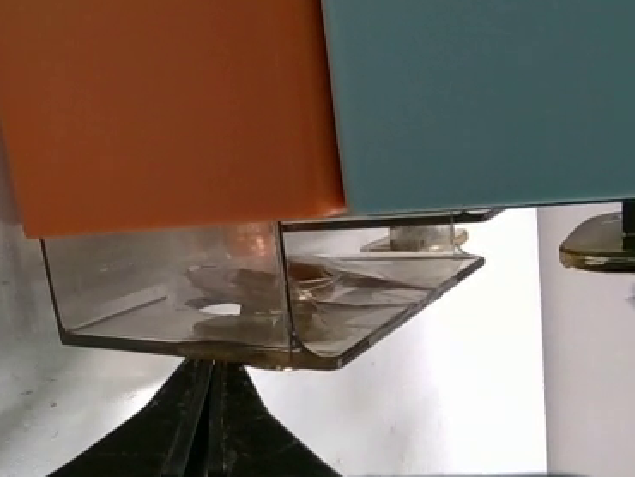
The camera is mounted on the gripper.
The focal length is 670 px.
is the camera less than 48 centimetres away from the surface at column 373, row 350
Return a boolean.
true
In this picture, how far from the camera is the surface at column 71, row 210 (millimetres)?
about 120 millimetres
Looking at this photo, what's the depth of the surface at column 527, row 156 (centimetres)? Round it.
about 8 centimetres
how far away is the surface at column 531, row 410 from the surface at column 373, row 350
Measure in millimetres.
about 282 millimetres
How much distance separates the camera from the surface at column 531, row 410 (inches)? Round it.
about 20 inches
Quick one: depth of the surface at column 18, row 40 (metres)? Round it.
about 0.12 metres
